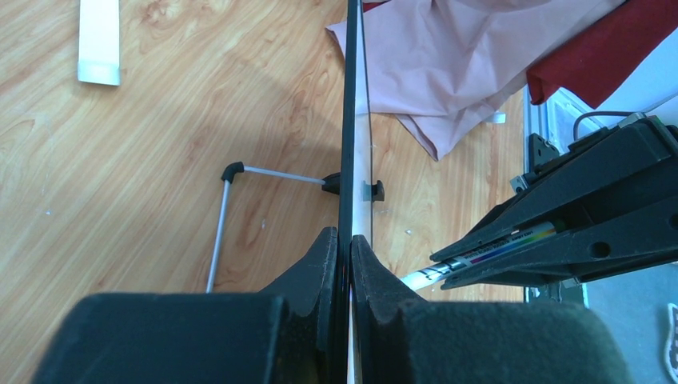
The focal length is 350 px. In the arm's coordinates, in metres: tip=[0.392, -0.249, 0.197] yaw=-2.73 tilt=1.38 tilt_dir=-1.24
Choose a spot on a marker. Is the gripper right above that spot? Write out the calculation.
Marker: pixel (427, 276)
Where the gripper would land: (257, 305)
Error right in the picture: about 0.067 m
Error up in the picture: about -0.001 m
Picture right, in the arm's axes = (cos(yaw), sin(yaw)) = (cos(-2.73), sin(-2.73)) = (-0.916, -0.400)
Picture up, in the arm's axes = (-sin(yaw), cos(yaw)) = (0.400, -0.916)
Move = error right * picture right + error up * picture up = 0.067 * (-0.916, -0.400) + (-0.001) * (0.400, -0.916) = (-0.062, -0.026) m
Target = tip + move = (0.392, -0.249) + (-0.062, -0.026) = (0.330, -0.275) m
Distance to move = sqrt((-0.062)^2 + (-0.026)^2) = 0.067 m
Lined up (within 0.02 m)? 0.067 >= 0.02, so no
